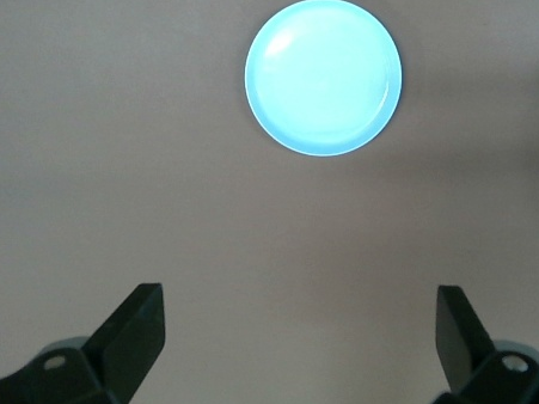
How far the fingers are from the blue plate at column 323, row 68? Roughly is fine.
17 in

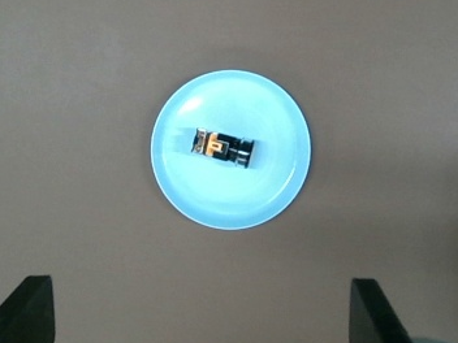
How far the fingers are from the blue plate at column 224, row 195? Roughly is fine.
17 in

